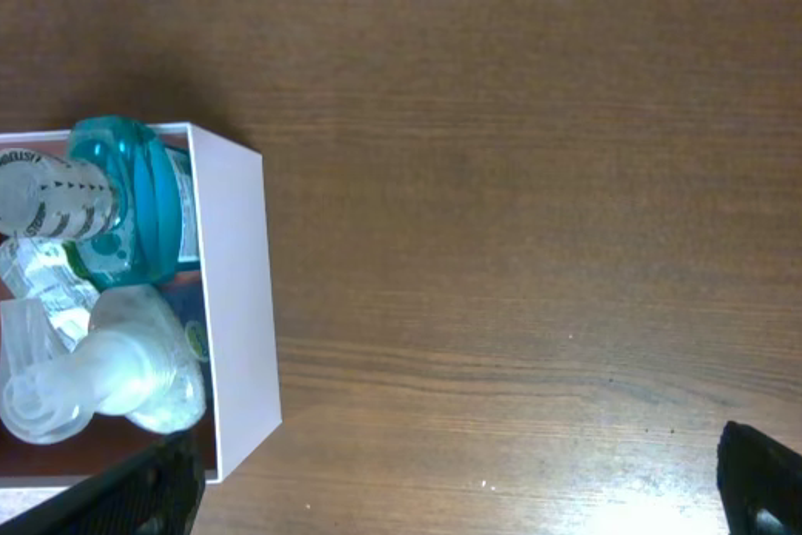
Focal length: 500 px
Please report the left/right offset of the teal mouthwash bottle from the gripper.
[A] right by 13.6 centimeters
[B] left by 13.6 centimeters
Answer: B
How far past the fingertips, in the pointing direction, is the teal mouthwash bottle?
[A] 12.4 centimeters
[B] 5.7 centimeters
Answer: A
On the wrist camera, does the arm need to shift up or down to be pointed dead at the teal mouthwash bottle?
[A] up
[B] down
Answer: A
